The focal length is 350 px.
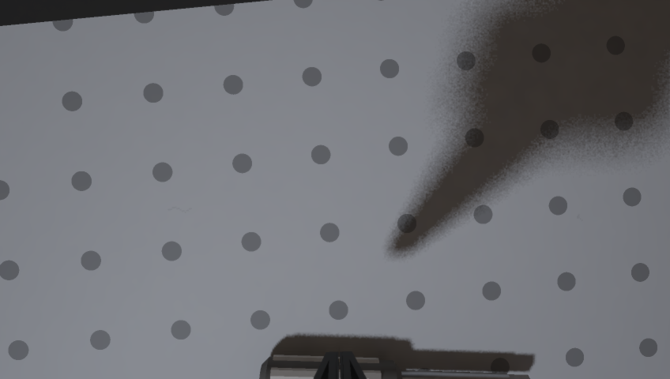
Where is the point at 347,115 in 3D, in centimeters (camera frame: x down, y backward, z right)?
(-3.5, -16.8, 0.6)

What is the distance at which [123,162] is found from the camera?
0.164m

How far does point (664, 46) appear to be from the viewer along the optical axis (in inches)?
6.80

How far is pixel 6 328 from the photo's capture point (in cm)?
16.2

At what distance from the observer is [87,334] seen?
0.164 metres

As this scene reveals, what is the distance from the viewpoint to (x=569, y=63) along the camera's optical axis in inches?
6.74

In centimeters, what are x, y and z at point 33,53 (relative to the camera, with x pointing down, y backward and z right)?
(-6.3, -16.3, -13.9)

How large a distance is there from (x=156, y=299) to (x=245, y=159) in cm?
7.7

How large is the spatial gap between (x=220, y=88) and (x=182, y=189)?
0.164 ft

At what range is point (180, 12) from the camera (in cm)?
16.5

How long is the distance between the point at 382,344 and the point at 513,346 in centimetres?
6.4

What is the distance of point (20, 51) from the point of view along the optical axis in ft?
0.533

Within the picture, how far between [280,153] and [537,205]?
0.414 feet

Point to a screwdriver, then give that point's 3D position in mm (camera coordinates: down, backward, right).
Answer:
(368, 365), at (78, -156, 15)

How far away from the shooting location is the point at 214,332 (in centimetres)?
16.6
